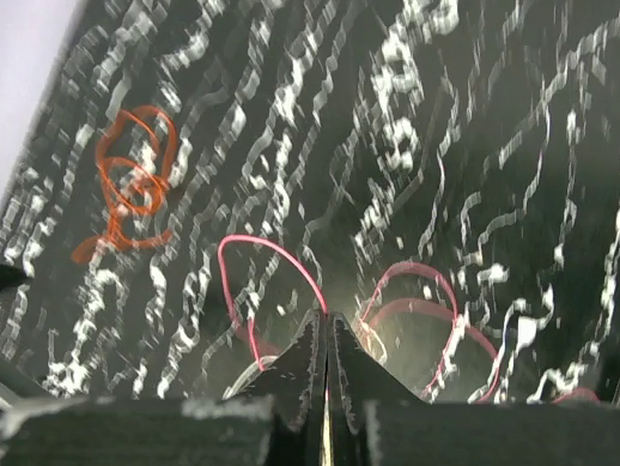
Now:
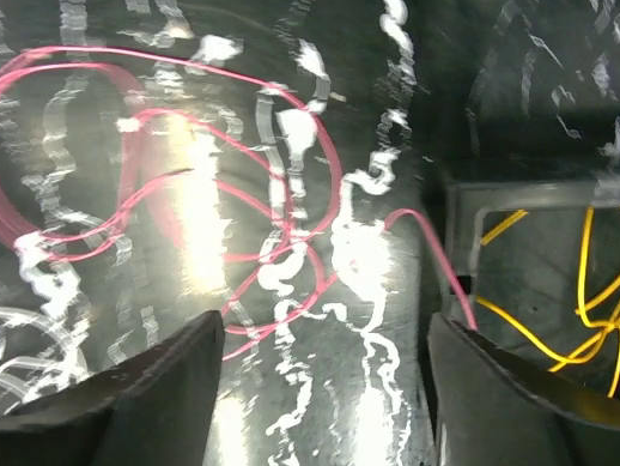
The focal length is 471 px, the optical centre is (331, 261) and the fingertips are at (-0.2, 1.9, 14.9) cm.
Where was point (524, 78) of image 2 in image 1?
out of view
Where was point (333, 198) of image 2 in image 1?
[532, 381]
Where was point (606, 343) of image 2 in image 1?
out of view
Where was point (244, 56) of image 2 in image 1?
[511, 281]
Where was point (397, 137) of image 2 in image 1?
[590, 359]
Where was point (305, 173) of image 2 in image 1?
[518, 358]
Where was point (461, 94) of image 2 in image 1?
out of view
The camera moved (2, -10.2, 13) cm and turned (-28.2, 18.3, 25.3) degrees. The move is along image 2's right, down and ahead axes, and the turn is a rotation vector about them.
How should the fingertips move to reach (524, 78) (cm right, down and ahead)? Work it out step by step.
In image 1: out of view, so can't triangulate
Estimated depth ≈ 20.3 cm
Right of the camera = (x − centre x) × depth / focal length = (524 − 331) × 20.3 / 471 = 8.3 cm
Down from the camera = (y − centre y) × depth / focal length = (78 − 261) × 20.3 / 471 = -7.9 cm
Offset = (right, down, depth) − fingertips = (8.3, -7.9, 20.3) − (-0.2, 1.9, 14.9) = (8.5, -9.8, 5.4) cm
Between the fingers? no
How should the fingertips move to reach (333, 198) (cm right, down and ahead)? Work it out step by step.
In image 1: (532, 381)
Lens distortion: small
Without the rotation = (532, 381) rotated by (28.2, -18.3, -25.3) degrees = (355, 88)
Shift in y = 88 − 198 = -110 px
Pixels from centre = 88 − 261 = -173 px
Depth = (focal length × move down − pixels from centre × move ahead) / shift = (471 × (-10.2) − (-173) × 13) / (-110) = (-4804.2 − (-2249)) / (-110) = -2555.2 / (-110) = 23.2 cm
Right of the camera = (x − centre x) × depth / focal length = (333 − 331) × 23.2 / 471 = 0.1 cm
Down from the camera = (y − centre y) × depth / focal length = (198 − 261) × 23.2 / 471 = -3.1 cm
Offset = (right, down, depth) − fingertips = (0.1, -3.1, 23.2) − (-0.2, 1.9, 14.9) = (0.3, -5.0, 8.3) cm
Between the fingers? no
